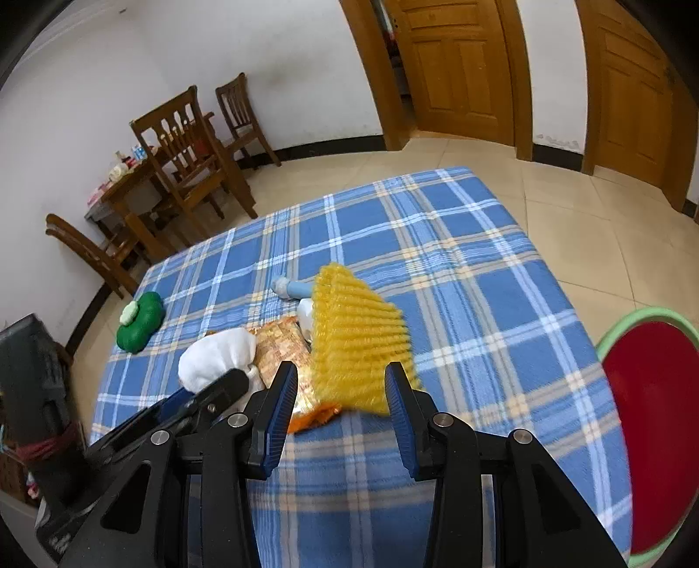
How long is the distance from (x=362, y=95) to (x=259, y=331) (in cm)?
180.4

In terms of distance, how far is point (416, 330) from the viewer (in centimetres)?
18.8

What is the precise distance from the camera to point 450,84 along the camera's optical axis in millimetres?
1299

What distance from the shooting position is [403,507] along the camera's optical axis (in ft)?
0.388

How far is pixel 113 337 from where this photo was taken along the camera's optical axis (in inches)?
56.46

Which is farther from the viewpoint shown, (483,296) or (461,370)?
(483,296)

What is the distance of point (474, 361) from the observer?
0.160 m

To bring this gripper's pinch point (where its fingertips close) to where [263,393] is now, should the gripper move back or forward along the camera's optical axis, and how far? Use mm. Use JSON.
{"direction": "back", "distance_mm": 35}

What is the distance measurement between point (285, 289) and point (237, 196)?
1.507 meters

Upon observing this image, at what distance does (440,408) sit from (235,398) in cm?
12.8

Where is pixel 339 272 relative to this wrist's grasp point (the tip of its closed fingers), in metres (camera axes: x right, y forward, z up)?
(-0.003, 0.018, 0.051)

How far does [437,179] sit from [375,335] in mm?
248

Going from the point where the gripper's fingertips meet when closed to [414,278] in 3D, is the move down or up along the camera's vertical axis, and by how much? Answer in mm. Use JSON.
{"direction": "up", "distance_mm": 54}

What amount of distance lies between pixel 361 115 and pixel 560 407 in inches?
76.21

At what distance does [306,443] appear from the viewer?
0.161 meters

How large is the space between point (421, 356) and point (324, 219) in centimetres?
20.6

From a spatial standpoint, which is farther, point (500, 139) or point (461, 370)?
point (500, 139)

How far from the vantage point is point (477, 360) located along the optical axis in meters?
0.159

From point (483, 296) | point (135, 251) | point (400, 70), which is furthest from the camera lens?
point (135, 251)

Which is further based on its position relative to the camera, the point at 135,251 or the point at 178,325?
the point at 135,251

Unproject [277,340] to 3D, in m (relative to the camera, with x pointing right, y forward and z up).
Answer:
(-0.049, 0.197, -0.031)

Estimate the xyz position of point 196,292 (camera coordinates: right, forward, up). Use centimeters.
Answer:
(-18.7, 30.9, 0.8)

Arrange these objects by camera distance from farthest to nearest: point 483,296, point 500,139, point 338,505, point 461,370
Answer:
point 500,139
point 483,296
point 461,370
point 338,505

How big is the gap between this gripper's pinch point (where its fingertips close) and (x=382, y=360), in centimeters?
2.4

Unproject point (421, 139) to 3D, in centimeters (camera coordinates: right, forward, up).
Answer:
(57.6, 168.1, 117.5)

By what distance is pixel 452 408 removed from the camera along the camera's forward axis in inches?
5.76

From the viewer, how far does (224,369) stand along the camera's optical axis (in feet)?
0.527
